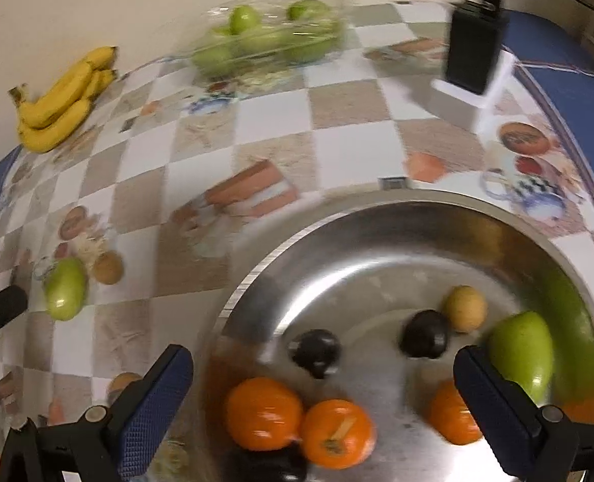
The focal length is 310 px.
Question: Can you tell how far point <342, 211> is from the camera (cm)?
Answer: 16.7 centimeters

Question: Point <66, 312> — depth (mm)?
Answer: 201 millimeters

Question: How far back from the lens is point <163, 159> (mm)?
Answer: 266 millimeters

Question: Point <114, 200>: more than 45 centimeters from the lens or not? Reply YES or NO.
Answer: NO

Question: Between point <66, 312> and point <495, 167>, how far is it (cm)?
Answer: 35.4 centimeters

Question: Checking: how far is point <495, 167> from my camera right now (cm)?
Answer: 19.3 centimeters

